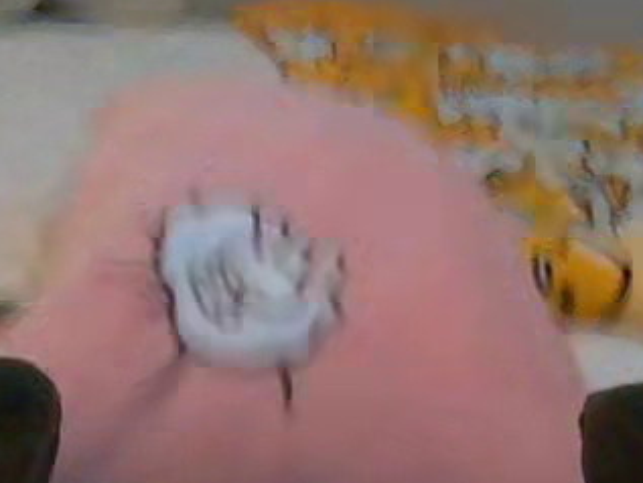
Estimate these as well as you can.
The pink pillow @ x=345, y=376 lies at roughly 0.273 metres from the camera.
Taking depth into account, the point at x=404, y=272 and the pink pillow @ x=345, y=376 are 0.059 metres apart.
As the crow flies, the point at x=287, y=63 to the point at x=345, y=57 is 0.098 metres.
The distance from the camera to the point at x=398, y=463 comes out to 0.263 metres.
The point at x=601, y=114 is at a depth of 1.039 metres.
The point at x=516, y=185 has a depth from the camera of 0.763 metres.
